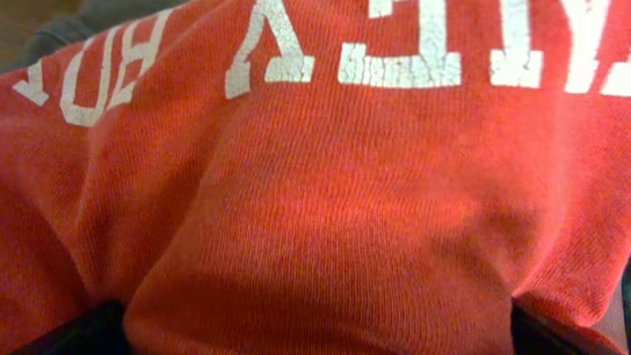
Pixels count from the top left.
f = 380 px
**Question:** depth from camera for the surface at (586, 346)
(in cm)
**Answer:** 6.7 centimetres

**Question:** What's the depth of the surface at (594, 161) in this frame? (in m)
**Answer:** 0.091 metres

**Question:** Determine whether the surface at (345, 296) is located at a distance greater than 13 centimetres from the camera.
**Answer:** no

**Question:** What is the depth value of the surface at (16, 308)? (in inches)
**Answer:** 3.5 inches

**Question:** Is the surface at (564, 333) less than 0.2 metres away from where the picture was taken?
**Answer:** yes

